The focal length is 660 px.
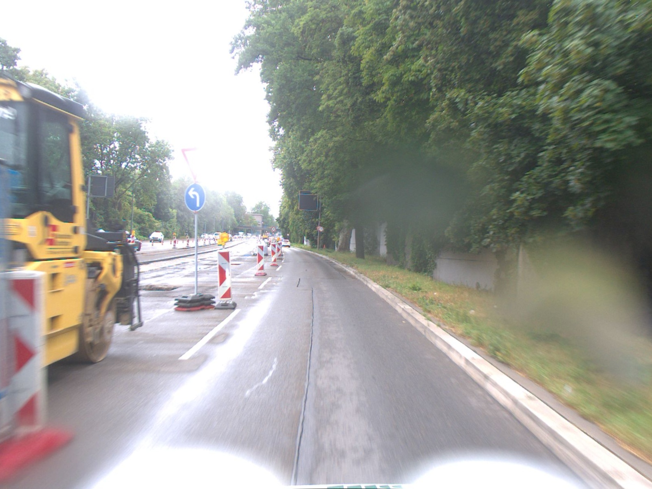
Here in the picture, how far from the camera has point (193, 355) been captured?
8.92 meters

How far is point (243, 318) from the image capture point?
12988 mm

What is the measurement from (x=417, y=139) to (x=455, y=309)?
18.9 metres

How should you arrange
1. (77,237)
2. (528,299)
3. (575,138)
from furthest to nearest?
(528,299), (575,138), (77,237)

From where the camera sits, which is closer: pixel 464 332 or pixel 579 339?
pixel 579 339

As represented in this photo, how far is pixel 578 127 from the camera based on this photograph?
10.0 metres

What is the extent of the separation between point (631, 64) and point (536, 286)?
9.13m

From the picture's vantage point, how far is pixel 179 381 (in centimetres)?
730

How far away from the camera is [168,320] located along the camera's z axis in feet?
41.3

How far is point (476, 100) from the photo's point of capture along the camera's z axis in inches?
598

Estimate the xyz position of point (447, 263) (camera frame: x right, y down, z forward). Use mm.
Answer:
(4704, 705, 25329)

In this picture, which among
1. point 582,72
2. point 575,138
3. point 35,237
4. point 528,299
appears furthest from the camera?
point 528,299

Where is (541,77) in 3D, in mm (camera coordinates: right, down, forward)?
(3285, -2426, 9941)

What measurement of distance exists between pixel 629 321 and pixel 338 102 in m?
26.1

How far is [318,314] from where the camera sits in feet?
45.8

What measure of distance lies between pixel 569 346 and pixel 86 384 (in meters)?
6.34

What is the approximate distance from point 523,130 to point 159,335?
7.56 m

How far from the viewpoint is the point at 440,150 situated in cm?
1651

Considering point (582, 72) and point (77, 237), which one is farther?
point (582, 72)

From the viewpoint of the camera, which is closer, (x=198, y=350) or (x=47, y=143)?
(x=47, y=143)

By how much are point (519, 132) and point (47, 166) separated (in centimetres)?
911

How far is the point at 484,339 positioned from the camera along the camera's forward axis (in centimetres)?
902

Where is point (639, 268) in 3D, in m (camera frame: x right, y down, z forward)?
(7.23, 0.52, 15.00)
